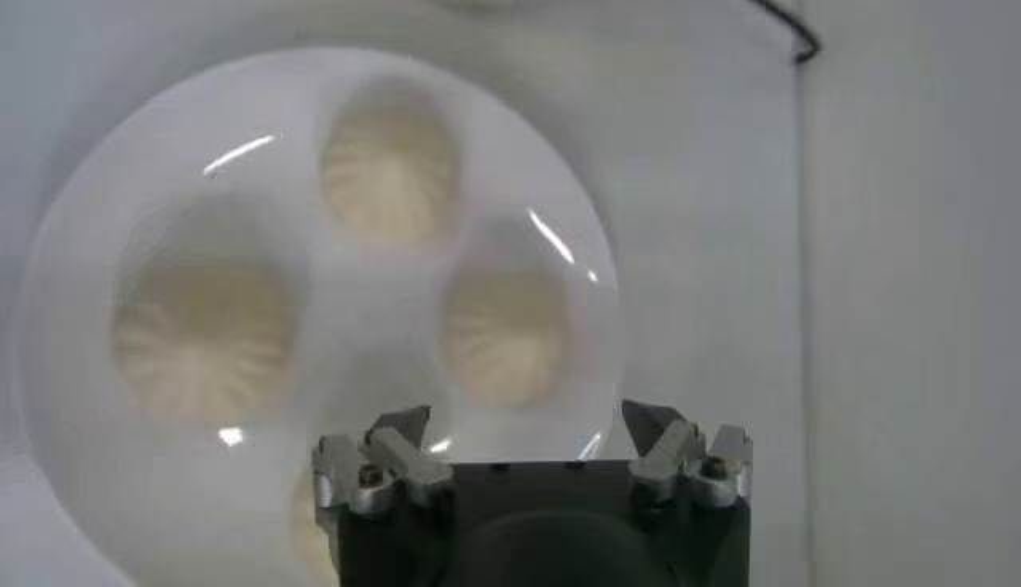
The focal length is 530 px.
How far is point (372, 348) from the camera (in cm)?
31.2
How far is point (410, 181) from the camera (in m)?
0.314
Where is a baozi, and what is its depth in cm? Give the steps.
Location: (503, 330)
Edge pixels: (504, 270), (504, 405)
Span in the image = 405 − 270 = 135 px
Real span ≈ 8.7 cm
Distance from the camera = focal length × real span ÷ span in the image = 530 × 8.7 ÷ 135 = 34.2 cm
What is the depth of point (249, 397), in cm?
26.1
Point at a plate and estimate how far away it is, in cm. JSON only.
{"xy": [94, 192], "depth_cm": 24.9}
